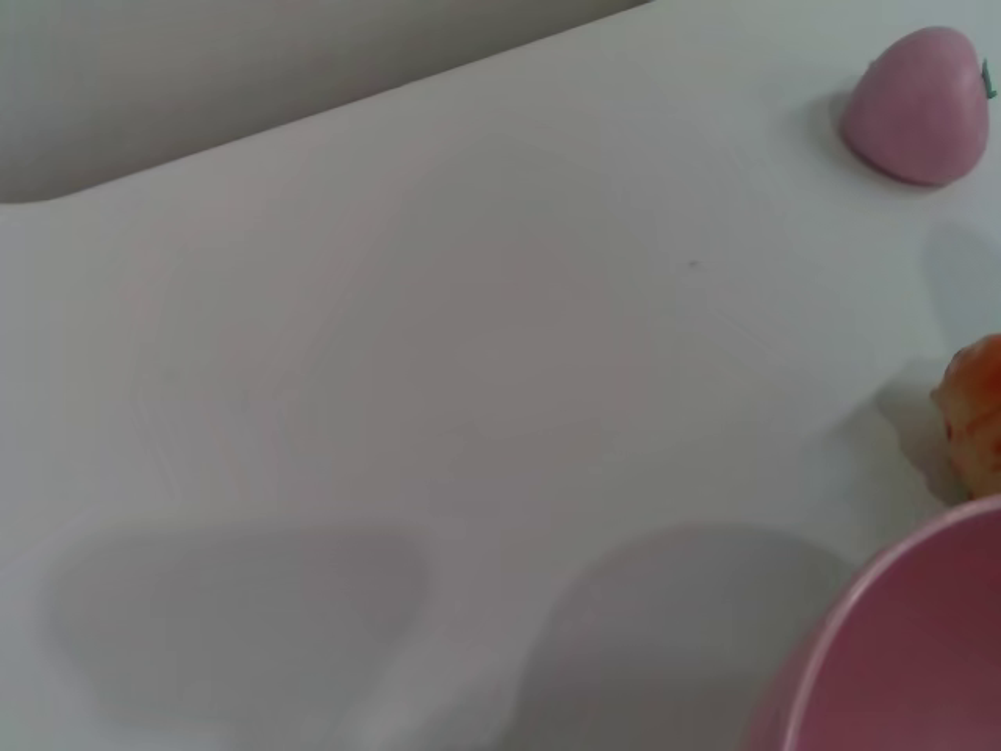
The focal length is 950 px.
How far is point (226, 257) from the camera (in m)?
0.346
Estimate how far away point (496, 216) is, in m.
0.377
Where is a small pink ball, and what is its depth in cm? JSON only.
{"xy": [917, 125], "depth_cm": 40.3}
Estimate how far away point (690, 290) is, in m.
0.372
